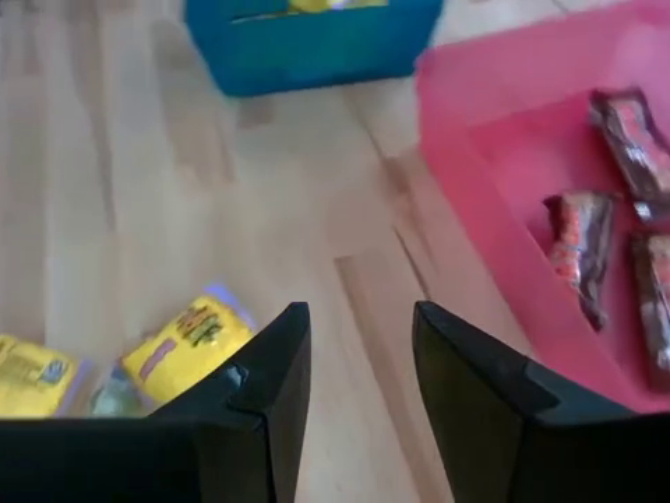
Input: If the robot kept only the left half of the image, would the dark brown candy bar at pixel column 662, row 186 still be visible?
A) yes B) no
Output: B
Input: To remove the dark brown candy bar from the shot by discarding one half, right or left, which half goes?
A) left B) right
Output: B
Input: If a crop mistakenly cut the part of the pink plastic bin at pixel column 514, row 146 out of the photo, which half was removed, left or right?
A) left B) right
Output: B
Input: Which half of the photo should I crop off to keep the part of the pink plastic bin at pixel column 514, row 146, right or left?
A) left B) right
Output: A
